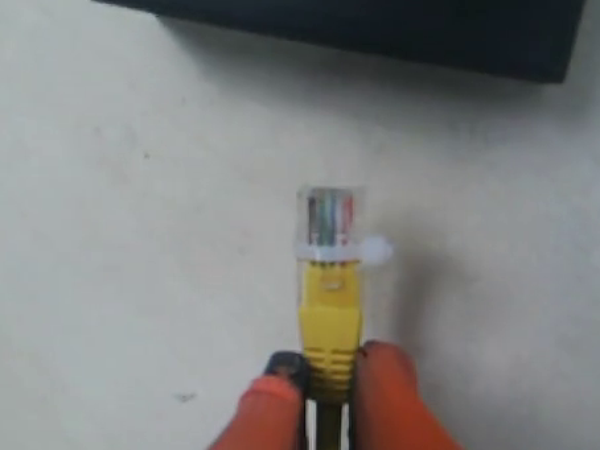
Measured from the camera, the farther of the point at (257, 246) and the point at (183, 15) is the point at (257, 246).
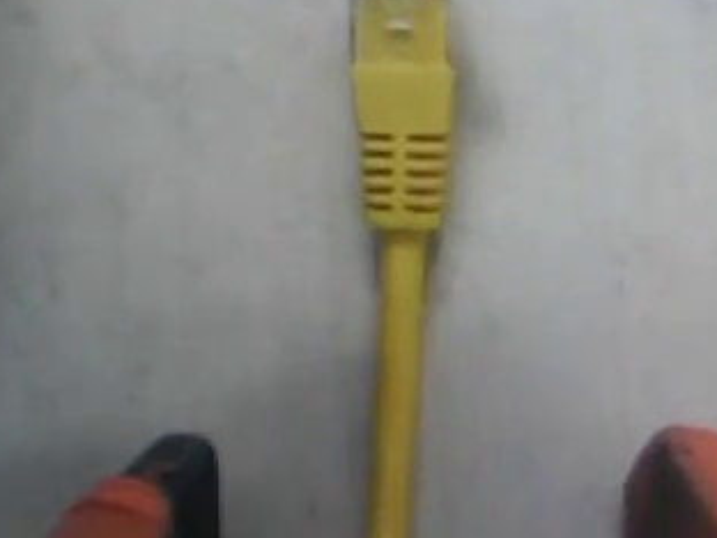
Measured from the camera, the farther of the point at (182, 132) and the point at (182, 527) is the point at (182, 132).
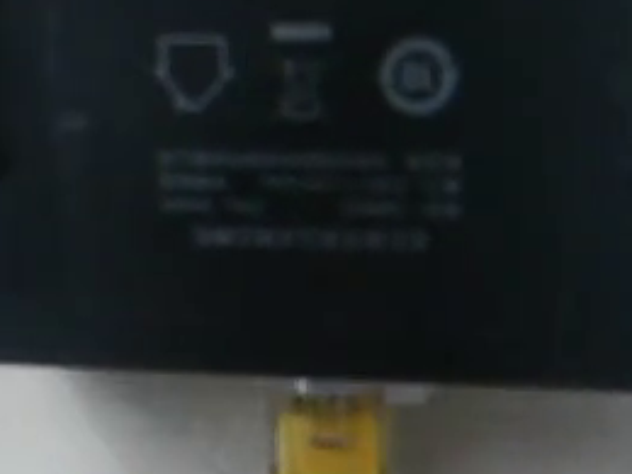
Measured from the camera, the farther of the point at (460, 305) and the point at (258, 450) is the point at (258, 450).
